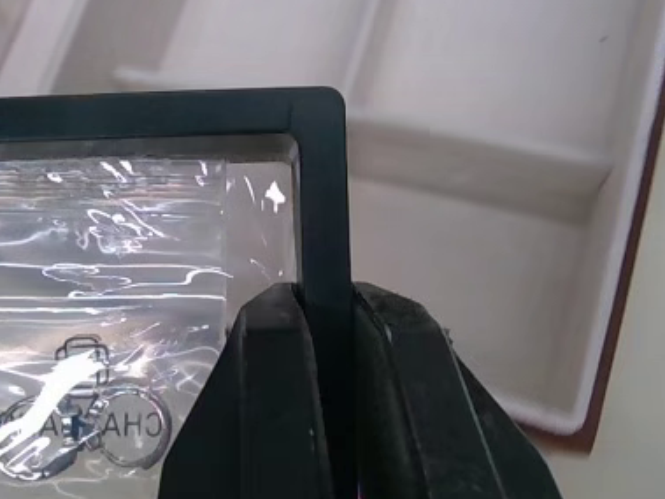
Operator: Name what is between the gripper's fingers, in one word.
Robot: Frame
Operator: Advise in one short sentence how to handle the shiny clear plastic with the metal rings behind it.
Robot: Handle it gently so the thin plastic doesn't tear or get punctured.
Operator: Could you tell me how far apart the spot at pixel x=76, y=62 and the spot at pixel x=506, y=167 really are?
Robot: 5.3 inches
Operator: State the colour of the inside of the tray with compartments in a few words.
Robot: White or off-white
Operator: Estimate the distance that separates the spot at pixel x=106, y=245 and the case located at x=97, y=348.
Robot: 0.6 inches
